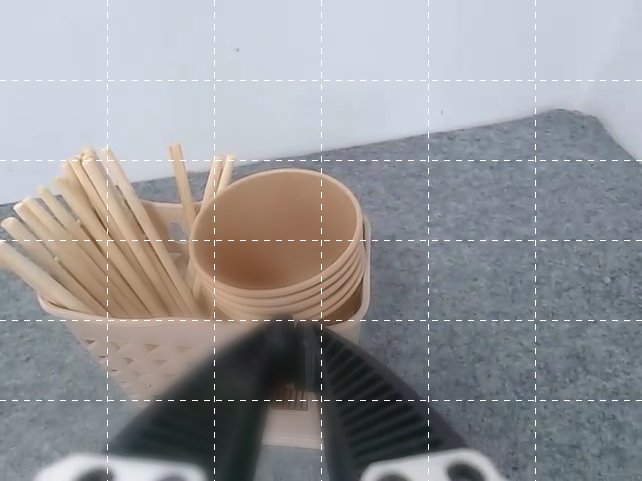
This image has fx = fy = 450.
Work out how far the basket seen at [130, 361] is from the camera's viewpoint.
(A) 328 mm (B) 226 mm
(B)
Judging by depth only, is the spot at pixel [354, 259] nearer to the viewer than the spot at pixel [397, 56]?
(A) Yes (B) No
(A)
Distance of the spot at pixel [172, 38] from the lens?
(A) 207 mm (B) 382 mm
(B)
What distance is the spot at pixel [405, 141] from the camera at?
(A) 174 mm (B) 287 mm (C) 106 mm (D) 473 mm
(D)
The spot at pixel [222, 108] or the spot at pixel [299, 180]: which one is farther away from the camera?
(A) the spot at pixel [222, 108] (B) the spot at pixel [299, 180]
(A)
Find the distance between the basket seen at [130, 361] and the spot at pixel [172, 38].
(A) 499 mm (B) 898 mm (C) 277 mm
(C)
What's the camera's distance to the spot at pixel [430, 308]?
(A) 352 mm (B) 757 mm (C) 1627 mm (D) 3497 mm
(A)
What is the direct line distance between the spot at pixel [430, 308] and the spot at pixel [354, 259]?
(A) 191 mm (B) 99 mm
(A)
